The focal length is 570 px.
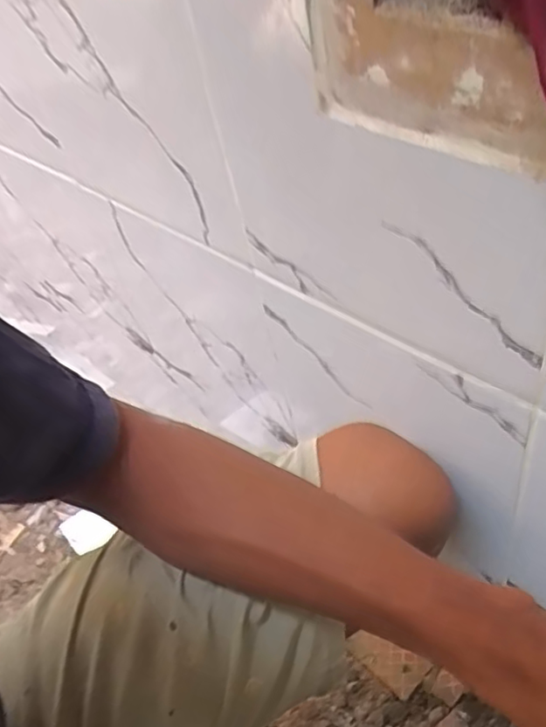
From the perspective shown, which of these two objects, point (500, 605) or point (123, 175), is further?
point (123, 175)

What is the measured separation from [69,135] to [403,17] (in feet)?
1.375

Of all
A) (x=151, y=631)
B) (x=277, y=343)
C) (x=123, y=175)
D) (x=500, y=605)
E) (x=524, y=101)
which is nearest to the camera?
(x=500, y=605)

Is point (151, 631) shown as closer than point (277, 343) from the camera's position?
Yes

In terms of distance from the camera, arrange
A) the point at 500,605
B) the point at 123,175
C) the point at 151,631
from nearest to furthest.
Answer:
the point at 500,605 < the point at 151,631 < the point at 123,175

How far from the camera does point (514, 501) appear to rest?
347 mm

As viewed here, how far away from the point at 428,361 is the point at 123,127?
314 mm

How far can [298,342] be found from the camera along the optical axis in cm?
49.8

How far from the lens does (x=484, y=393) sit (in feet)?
1.129

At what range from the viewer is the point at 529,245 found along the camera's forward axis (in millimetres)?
276

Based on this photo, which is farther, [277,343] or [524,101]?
[277,343]

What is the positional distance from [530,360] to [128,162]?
15.56 inches

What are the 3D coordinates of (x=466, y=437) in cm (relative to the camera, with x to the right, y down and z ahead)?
(13.1, 4.9, 37.1)

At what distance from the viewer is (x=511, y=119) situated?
0.888 ft

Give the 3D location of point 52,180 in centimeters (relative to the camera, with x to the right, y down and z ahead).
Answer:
(-19.8, -15.5, 74.7)

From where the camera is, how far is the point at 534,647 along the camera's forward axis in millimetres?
195

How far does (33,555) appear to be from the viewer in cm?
87.2

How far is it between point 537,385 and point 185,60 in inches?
11.68

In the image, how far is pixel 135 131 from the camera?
0.547m

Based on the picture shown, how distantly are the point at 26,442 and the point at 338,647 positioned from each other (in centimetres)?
20.3

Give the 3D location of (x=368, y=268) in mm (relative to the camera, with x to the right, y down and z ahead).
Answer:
(67, -52, 394)

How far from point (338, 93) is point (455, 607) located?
0.887 feet

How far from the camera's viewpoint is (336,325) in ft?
1.445
